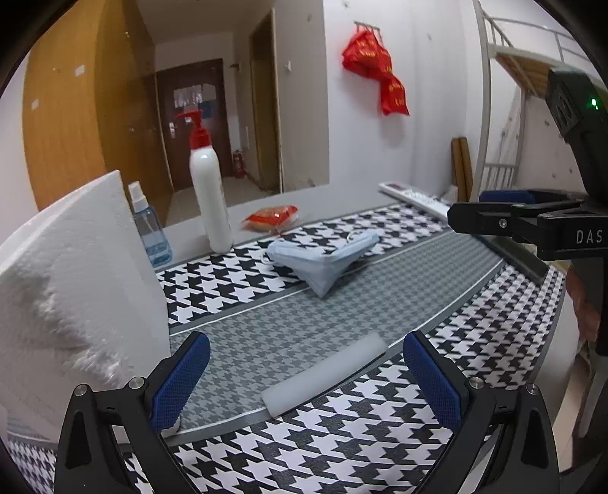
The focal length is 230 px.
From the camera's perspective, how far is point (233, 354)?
188mm

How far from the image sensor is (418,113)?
53.23 inches

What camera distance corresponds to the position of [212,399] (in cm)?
15.2

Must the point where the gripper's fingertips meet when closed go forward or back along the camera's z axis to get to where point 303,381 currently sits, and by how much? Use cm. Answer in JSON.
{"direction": "forward", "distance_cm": 2.8}

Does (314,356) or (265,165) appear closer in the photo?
(314,356)

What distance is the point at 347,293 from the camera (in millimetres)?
244

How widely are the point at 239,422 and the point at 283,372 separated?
0.056 metres

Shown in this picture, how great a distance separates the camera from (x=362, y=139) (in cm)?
130.2

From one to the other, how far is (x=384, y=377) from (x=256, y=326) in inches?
4.90

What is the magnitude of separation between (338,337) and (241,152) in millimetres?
3729

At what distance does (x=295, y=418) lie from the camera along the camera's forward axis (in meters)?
0.142

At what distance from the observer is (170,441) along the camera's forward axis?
11.7cm

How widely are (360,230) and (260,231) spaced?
0.156 metres

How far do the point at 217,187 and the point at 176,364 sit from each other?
0.801 ft

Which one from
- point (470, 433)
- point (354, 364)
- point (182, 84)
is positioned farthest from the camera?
point (182, 84)

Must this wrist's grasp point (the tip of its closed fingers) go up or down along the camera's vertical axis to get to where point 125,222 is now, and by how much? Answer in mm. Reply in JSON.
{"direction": "up", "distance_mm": 70}

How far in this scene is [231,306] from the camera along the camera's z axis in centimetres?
23.7

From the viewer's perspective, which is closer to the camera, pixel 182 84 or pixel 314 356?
pixel 314 356

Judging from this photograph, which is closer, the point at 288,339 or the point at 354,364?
the point at 354,364

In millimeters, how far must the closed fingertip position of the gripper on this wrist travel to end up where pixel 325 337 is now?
80

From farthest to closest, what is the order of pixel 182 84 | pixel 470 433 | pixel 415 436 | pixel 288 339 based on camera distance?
1. pixel 182 84
2. pixel 288 339
3. pixel 415 436
4. pixel 470 433

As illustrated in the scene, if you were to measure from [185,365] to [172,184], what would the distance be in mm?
3904

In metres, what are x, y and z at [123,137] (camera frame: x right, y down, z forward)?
(-1.276, -0.887, 1.075)

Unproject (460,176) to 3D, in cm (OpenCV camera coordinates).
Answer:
(150.6, -85.9, 180.0)

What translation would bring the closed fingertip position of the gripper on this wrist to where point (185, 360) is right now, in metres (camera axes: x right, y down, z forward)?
(-0.050, 0.006, -0.048)

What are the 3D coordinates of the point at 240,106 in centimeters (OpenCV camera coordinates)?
(-93.7, -226.8, 271.7)

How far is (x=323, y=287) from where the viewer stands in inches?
9.36
